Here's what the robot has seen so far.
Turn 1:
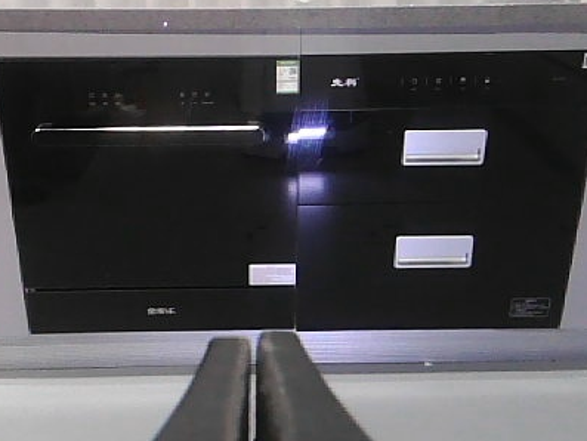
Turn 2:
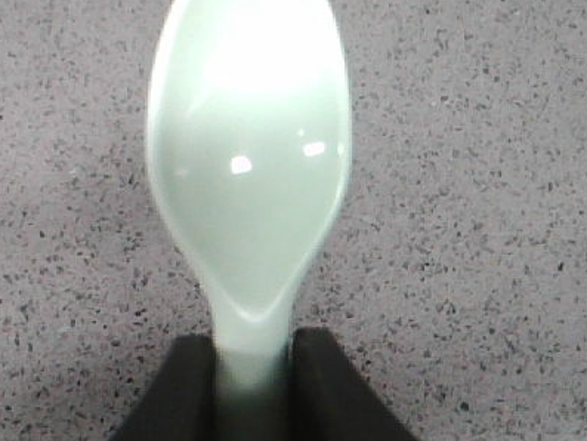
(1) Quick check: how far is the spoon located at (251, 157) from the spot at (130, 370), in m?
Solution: Looks like 0.15 meters.
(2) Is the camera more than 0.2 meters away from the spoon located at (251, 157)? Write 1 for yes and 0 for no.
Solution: 0
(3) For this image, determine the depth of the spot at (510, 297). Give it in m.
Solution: About 0.29 meters.
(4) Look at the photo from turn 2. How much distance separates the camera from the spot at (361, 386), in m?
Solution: That's 0.10 meters.
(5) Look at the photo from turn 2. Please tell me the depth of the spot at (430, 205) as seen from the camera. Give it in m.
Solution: Close to 0.29 meters.
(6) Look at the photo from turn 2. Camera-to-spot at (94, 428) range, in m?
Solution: Depth: 0.25 meters.
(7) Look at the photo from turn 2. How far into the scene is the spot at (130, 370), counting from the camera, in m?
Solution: I'd say 0.26 meters.
